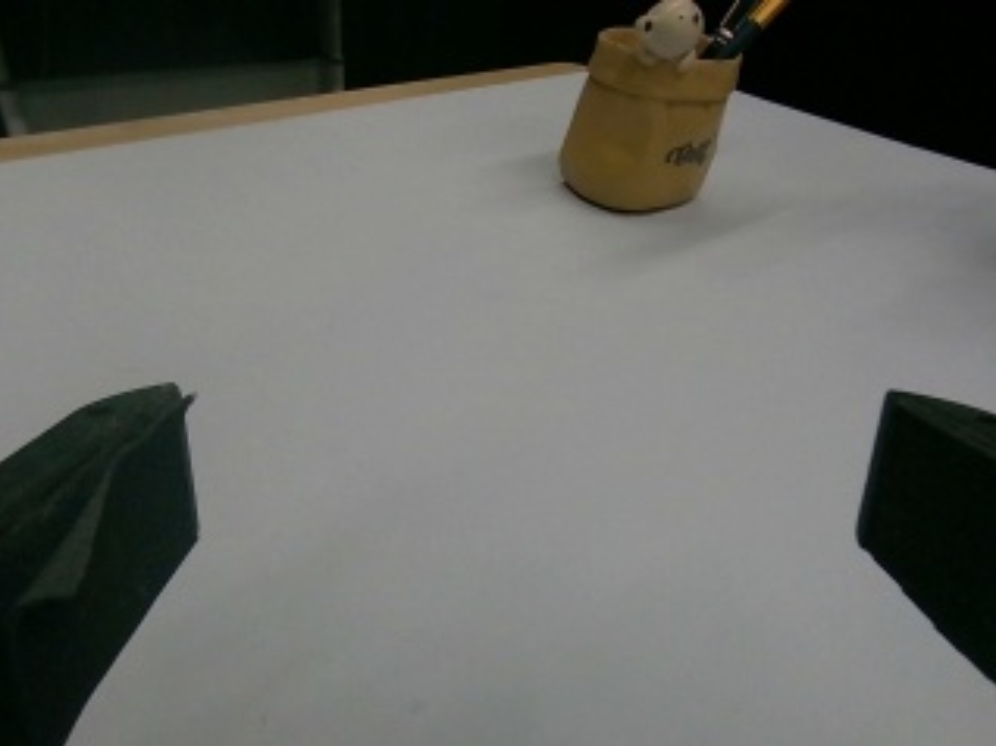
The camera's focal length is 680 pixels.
(1) will need to grip the tan pouch @ <643, 130>, how wide is it
A rough figure will do.
Solution: It measures about 76 mm.
(2) So how far away from us is the tan pouch @ <643, 130> in this picture? A rough figure will do.
Solution: I'd say 337 mm.
